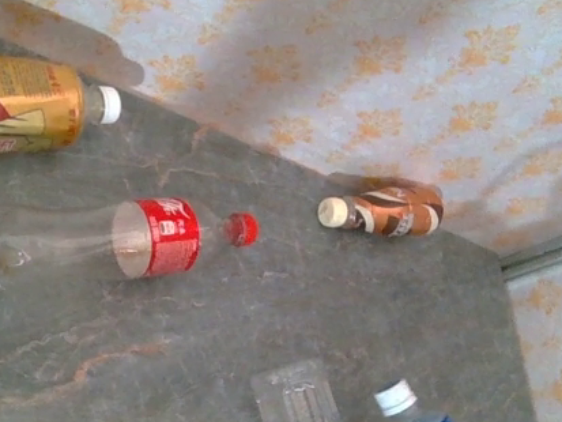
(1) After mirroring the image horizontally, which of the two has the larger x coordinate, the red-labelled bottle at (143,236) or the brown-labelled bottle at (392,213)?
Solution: the red-labelled bottle
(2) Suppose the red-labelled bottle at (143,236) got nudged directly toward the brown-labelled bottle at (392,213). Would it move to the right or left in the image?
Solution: right
